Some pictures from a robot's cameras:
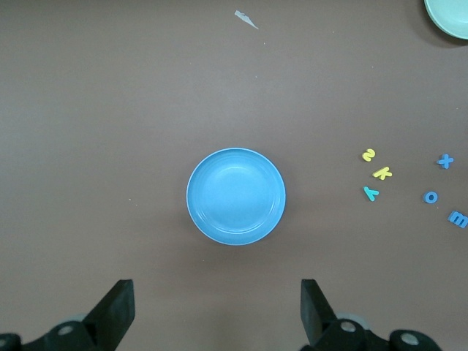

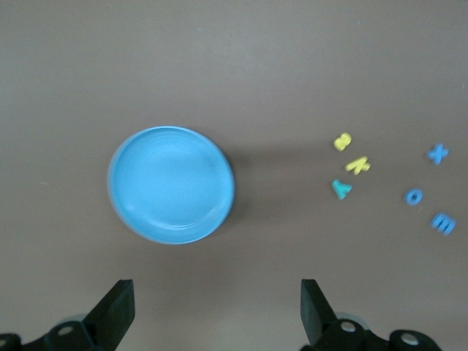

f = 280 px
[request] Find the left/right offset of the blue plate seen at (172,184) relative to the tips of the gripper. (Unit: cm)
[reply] 9.6 centimetres left, more or less.
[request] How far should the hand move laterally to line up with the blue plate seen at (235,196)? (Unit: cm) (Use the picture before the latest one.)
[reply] Best guess: 0.9 centimetres right.
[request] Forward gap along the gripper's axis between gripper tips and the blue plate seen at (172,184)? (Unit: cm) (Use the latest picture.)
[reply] 30.8 centimetres from the fingertips.
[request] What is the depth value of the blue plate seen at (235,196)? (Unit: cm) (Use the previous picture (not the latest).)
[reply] I'd estimate 58.3 centimetres.
